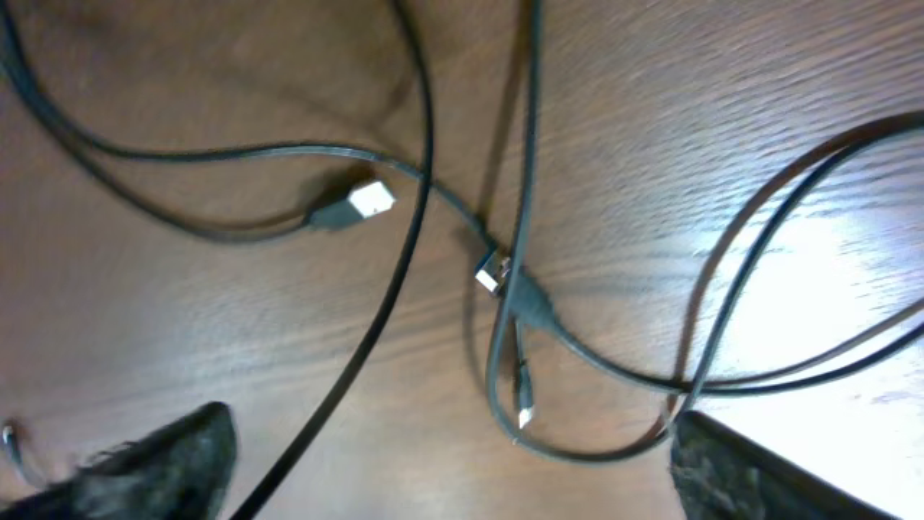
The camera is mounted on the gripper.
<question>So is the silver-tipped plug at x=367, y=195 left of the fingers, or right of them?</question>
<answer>left</answer>
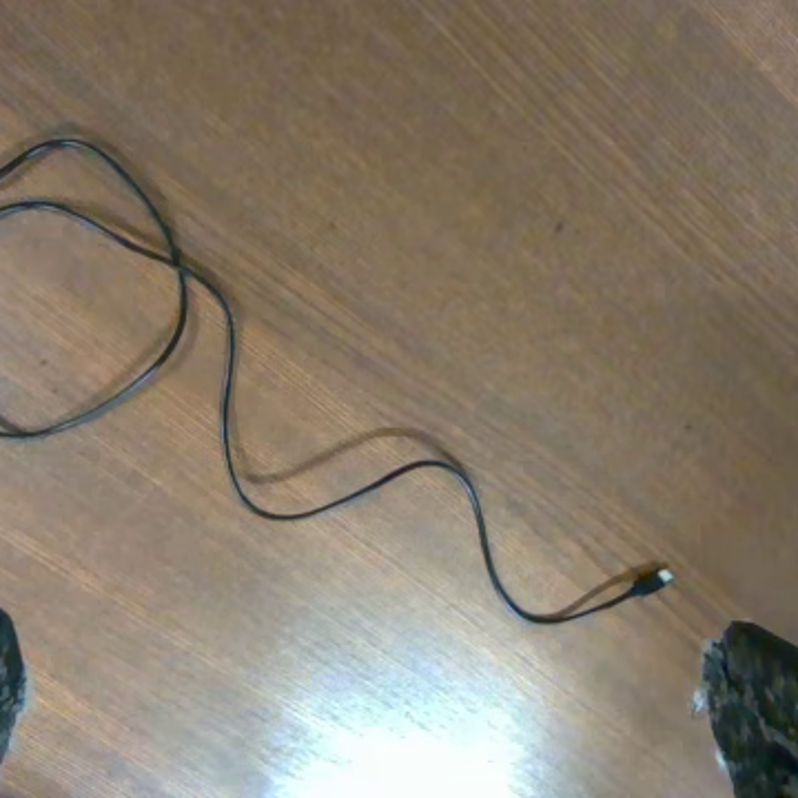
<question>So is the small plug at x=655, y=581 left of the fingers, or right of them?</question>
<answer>right</answer>
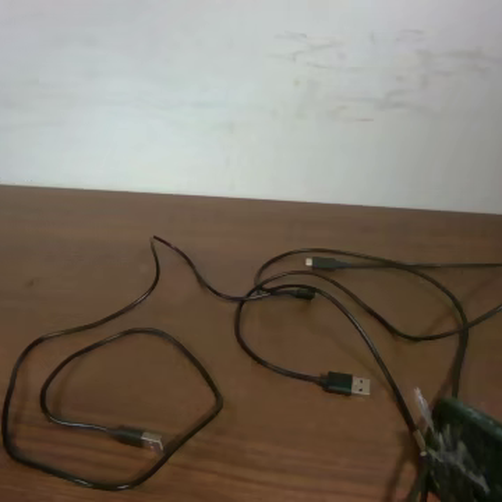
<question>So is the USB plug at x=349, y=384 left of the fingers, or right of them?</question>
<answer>right</answer>
